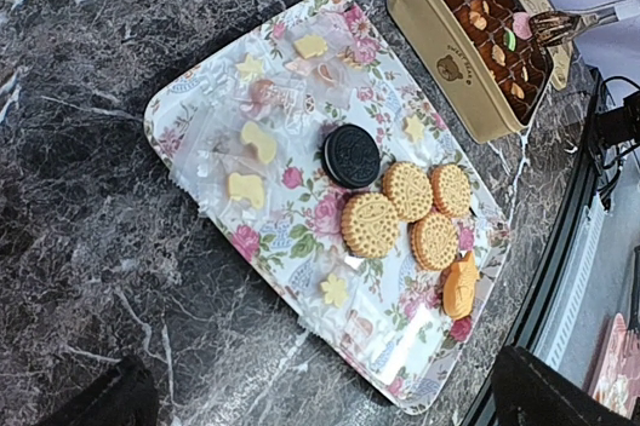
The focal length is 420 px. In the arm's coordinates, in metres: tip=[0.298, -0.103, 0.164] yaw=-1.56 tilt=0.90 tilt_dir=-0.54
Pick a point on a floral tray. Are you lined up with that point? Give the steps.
Floral tray: pixel (393, 333)
Spot straight below the gripper: (177, 328)
Error right in the image ≈ 0.159 m
Error up in the image ≈ -0.011 m
Image right, in the arm's axes = (cos(yaw), sin(yaw)) = (cos(-1.56), sin(-1.56)) = (0.011, -1.000)
Image up, in the arm's axes = (-sin(yaw), cos(yaw)) = (1.000, 0.011)
Move = error right × image right + error up × image up = 0.159 × (0.011, -1.000) + (-0.011) × (1.000, 0.011) = (-0.009, -0.159) m
Goal = tip + move = (0.298, -0.103) + (-0.009, -0.159) = (0.289, -0.262) m
Length of the move = √((-0.009)² + (-0.159)²) = 0.159 m
Lined up (within 0.02 m)? 0.159 ≥ 0.02, so no
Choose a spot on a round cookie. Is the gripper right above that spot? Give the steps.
Round cookie: pixel (406, 183)
Spot straight below the gripper: (177, 328)
Error right in the image ≈ 0.166 m
Error up in the image ≈ 0.103 m
Image right, in the arm's axes = (cos(yaw), sin(yaw)) = (cos(-1.56), sin(-1.56)) = (0.011, -1.000)
Image up, in the arm's axes = (-sin(yaw), cos(yaw)) = (1.000, 0.011)
Move = error right × image right + error up × image up = 0.166 × (0.011, -1.000) + 0.103 × (1.000, 0.011) = (0.105, -0.165) m
Goal = tip + move = (0.298, -0.103) + (0.105, -0.165) = (0.403, -0.268) m
Length of the move = √(0.105² + (-0.165)²) = 0.196 m
Lined up (within 0.02 m)? 0.196 ≥ 0.02, so no
